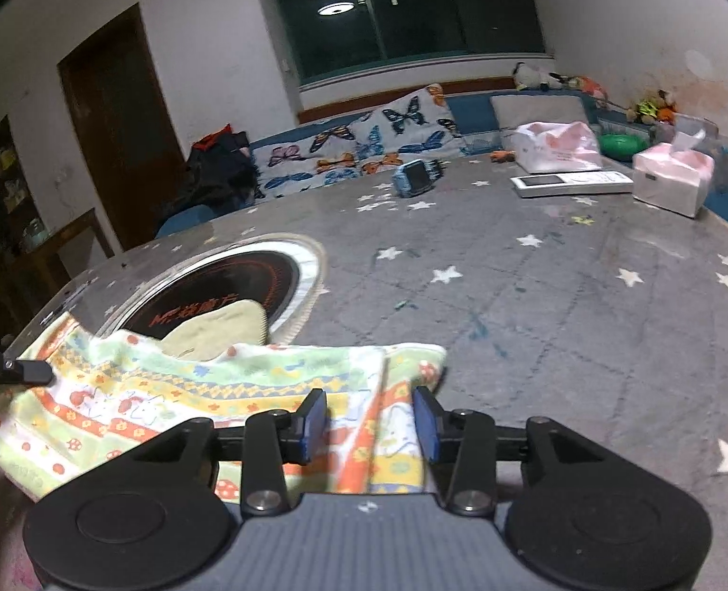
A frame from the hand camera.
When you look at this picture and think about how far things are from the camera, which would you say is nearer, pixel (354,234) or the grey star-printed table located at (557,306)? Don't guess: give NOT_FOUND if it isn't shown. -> the grey star-printed table located at (557,306)
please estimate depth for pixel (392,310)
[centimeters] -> 24.4 cm
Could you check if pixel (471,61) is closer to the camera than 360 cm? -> yep
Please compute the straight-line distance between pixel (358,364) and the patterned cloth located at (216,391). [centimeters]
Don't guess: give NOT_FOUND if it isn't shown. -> 8.5 cm
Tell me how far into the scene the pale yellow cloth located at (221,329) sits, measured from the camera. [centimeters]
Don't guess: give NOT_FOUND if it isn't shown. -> 26.1 cm
